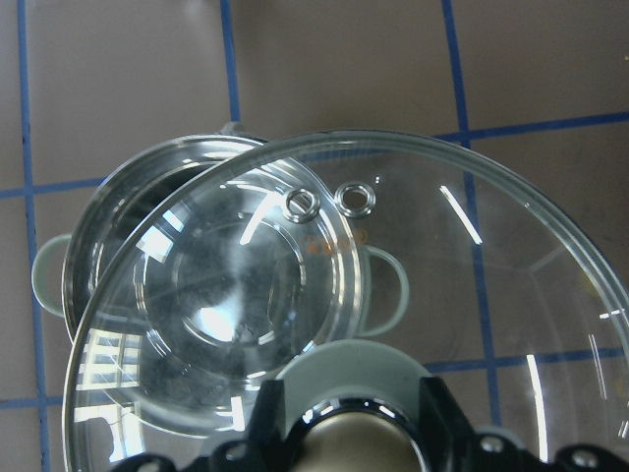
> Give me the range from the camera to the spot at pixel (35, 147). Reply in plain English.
As far as I can tell, the spot at pixel (35, 147) is 49.8 cm from the camera.
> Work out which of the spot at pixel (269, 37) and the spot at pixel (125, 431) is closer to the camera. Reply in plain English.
Weighing the spot at pixel (269, 37) against the spot at pixel (125, 431) for camera distance, the nearer is the spot at pixel (125, 431).
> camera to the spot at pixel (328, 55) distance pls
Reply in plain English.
From where the picture was taken, the spot at pixel (328, 55) is about 47.7 cm away.
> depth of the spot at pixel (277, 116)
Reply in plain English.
As far as I can tell, the spot at pixel (277, 116) is 47.7 cm from the camera.
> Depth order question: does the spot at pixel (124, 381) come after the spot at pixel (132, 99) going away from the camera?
no
